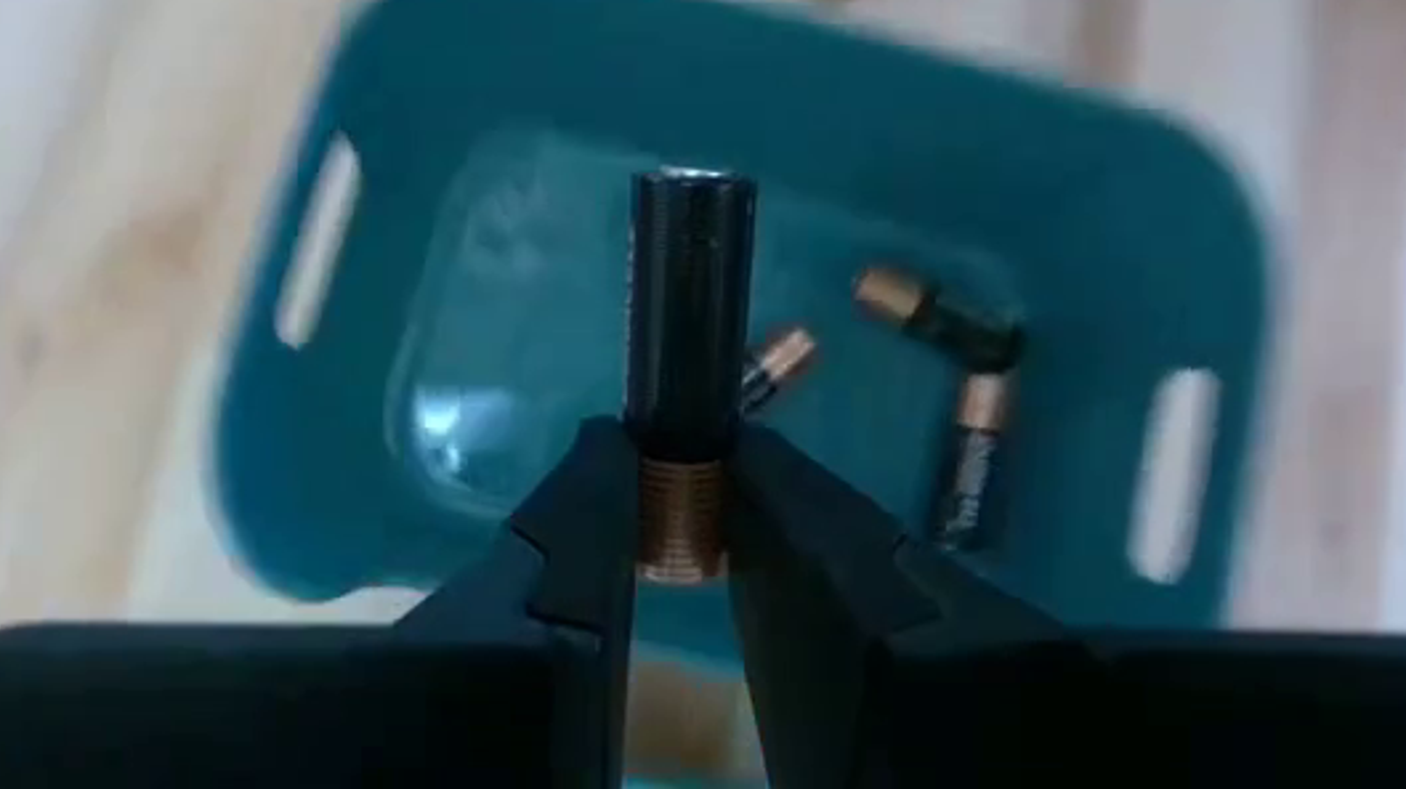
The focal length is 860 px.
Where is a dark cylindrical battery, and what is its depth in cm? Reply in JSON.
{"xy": [692, 205], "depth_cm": 9.2}
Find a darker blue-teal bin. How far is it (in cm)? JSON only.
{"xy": [538, 75], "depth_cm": 23.5}
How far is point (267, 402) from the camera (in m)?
0.180
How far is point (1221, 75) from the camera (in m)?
0.274
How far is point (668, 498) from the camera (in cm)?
9.7
